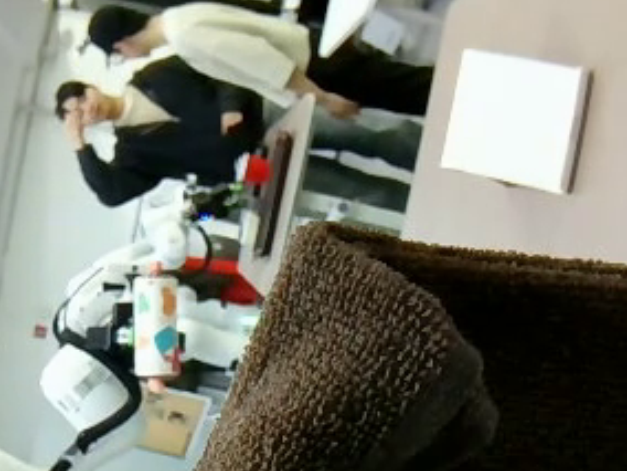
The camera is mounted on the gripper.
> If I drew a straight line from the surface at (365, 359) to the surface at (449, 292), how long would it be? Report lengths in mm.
around 25 mm
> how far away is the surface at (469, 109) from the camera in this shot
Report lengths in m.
around 0.690 m
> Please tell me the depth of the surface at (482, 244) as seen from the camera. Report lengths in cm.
around 81.0 cm
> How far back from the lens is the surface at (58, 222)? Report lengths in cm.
around 559.7 cm
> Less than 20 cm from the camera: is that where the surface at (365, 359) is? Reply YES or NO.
YES
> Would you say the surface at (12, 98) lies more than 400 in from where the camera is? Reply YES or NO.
NO
